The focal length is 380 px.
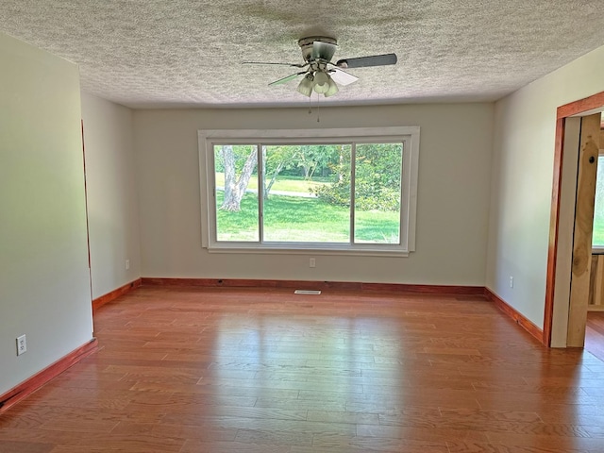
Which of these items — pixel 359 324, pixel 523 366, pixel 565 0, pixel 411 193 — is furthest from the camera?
pixel 411 193

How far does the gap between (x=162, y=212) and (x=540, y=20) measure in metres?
4.48

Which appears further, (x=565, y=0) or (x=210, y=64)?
(x=210, y=64)

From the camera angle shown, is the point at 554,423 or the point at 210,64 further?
the point at 210,64

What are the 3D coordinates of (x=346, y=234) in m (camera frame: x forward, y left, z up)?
(5.04, -0.59, -0.11)

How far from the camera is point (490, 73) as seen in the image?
10.7 feet

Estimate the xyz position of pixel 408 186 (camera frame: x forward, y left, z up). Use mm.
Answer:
(4781, -1331, 503)

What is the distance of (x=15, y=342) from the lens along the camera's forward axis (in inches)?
95.9

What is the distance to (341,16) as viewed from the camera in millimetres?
2127

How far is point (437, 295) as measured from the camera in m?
4.79

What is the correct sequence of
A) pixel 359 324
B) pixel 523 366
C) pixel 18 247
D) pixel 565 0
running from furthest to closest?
pixel 359 324 > pixel 523 366 > pixel 18 247 > pixel 565 0

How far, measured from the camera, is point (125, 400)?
97.2 inches

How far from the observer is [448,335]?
352 cm

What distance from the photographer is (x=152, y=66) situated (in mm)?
3025

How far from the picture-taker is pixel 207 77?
3.38m

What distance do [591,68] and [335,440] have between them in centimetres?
305

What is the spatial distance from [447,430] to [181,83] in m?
3.47

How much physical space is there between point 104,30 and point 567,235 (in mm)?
3743

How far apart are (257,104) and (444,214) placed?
267cm

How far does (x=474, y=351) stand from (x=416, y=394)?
3.10ft

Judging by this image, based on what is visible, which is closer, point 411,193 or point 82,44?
point 82,44

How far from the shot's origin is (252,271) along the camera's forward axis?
16.9ft

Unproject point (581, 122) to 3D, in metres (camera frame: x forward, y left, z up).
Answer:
(3.09, -2.27, 0.84)
